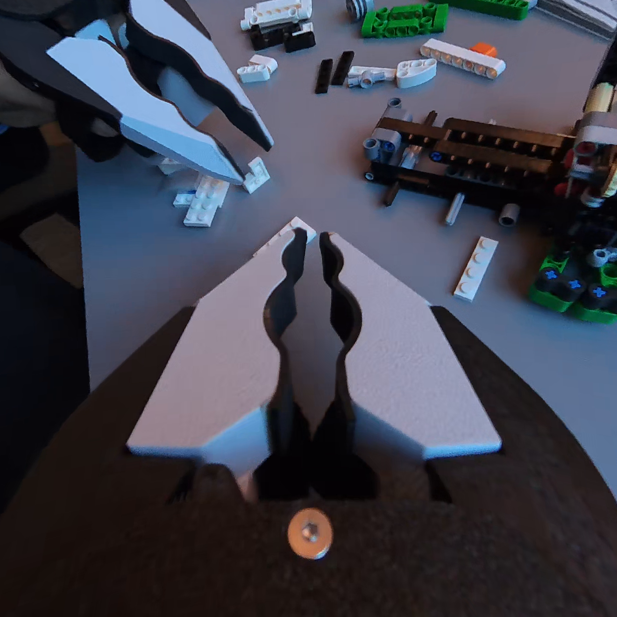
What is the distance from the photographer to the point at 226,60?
0.283 m

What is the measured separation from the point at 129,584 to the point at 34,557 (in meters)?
0.017

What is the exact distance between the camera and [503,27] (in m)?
0.222

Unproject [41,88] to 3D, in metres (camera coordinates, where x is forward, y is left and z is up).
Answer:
(0.165, 0.121, 0.101)

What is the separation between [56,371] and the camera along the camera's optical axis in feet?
0.783

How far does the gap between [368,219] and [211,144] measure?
90 mm

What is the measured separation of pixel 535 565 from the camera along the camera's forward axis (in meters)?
0.049

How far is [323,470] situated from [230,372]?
3.58 inches

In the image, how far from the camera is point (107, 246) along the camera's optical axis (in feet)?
0.761

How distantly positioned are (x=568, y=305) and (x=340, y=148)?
145 mm

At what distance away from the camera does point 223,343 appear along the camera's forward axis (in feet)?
0.282

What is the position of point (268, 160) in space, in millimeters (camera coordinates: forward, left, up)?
(228, 24, 94)

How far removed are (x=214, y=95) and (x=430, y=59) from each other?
0.141 m

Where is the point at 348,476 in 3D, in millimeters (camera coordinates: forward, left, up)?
(150, -15, -63)

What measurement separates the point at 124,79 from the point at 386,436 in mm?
200

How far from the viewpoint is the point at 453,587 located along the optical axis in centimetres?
4.8

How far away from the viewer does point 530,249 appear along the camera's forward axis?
0.165m

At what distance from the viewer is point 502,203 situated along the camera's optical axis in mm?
170
